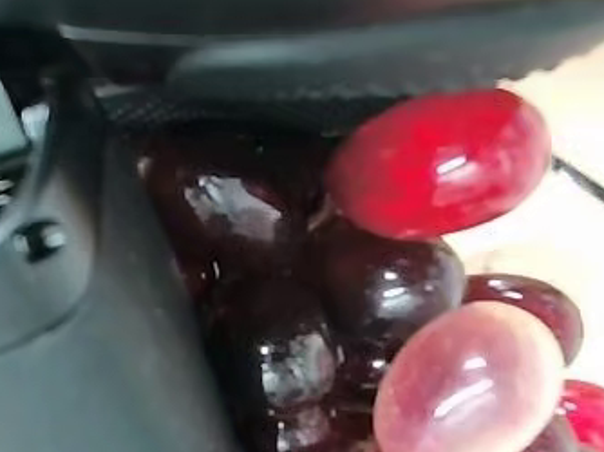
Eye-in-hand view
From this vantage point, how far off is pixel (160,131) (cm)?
8cm
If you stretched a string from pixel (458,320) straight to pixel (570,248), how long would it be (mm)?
195mm
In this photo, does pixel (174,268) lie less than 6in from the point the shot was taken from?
yes
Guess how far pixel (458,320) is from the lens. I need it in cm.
8cm
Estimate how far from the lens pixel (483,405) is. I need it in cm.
7cm
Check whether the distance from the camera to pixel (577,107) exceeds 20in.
no
